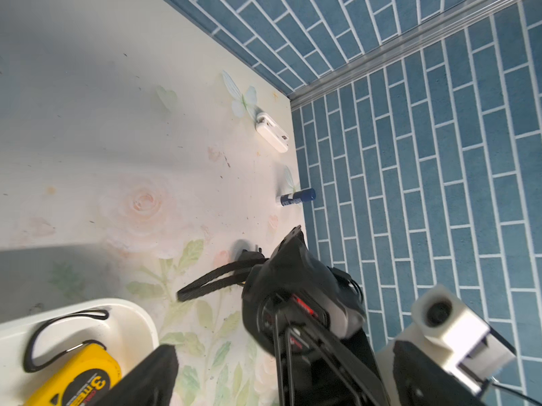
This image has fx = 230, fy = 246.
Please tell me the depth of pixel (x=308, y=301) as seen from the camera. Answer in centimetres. 13.2 cm
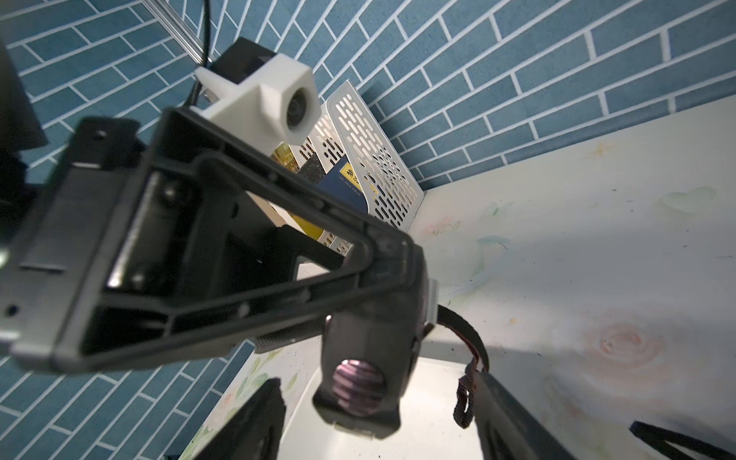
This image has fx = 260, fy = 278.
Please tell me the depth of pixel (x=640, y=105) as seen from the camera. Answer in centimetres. 35.8 cm
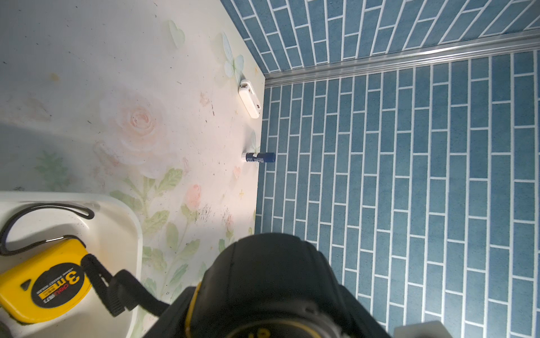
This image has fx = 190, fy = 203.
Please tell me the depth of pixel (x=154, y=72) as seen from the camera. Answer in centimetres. 27.6 cm
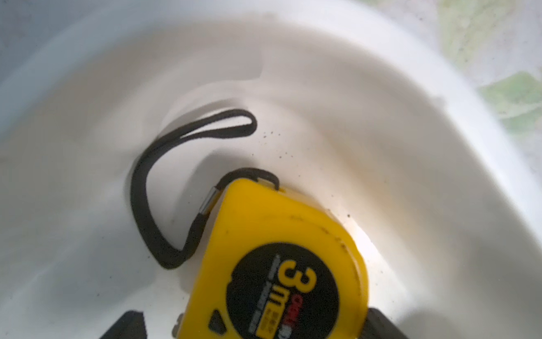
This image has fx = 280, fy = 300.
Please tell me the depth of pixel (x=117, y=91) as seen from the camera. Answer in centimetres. 9.6 cm
